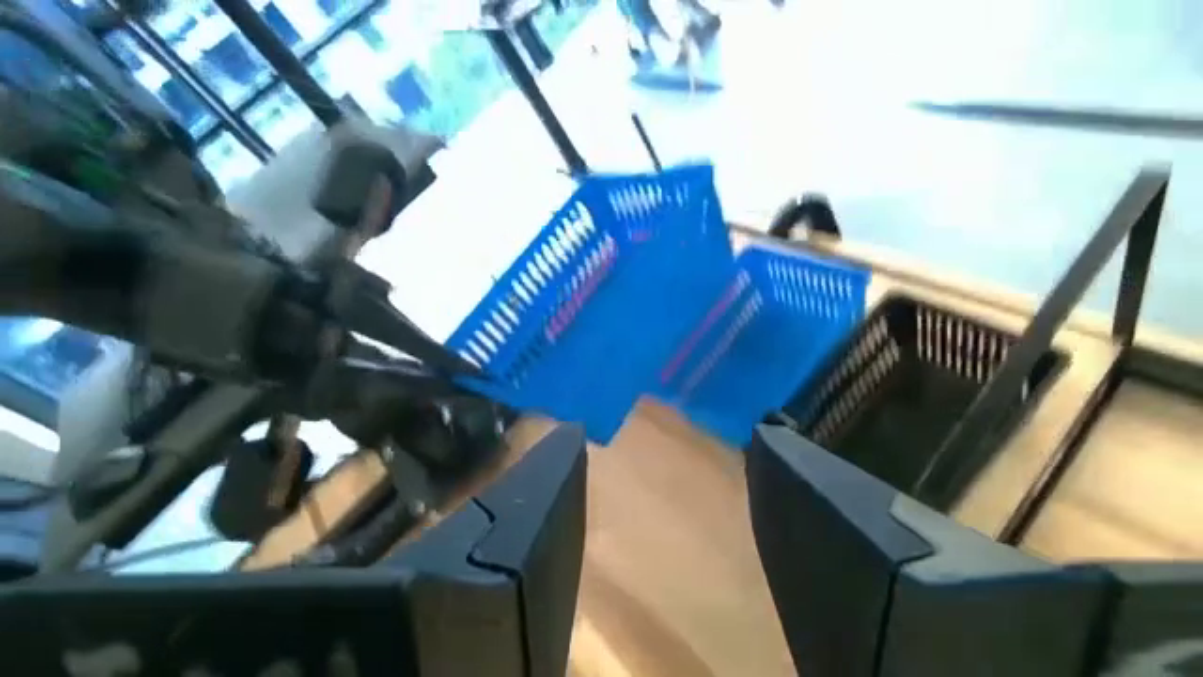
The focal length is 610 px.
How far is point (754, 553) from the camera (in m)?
0.436
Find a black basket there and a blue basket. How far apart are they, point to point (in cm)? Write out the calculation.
Black basket there: at (884, 403), depth ≈ 41.6 cm
Blue basket: at (570, 335), depth ≈ 37.9 cm
Difference in the image plane ≈ 21.7 cm
Depth difference = 41.6 − 37.9 = 3.7 cm
Distance = √(difference in the image plane² + depth difference²) = √(21.7² + 3.7²) = 22.0 cm
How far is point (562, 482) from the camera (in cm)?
7.9
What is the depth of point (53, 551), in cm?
78.5
